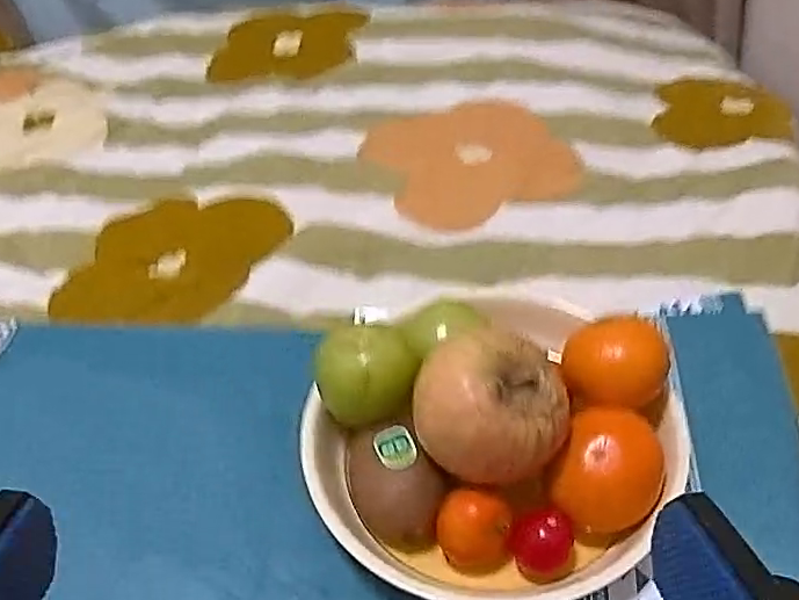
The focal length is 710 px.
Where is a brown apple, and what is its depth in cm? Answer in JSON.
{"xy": [492, 416], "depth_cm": 29.4}
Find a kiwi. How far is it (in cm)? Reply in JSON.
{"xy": [394, 489], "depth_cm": 32.8}
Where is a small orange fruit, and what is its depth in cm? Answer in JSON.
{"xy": [608, 472], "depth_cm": 30.6}
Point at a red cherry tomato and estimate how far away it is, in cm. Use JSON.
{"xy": [543, 535], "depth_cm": 30.6}
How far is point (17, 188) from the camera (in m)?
0.983
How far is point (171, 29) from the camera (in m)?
1.270
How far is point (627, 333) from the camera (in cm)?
33.9
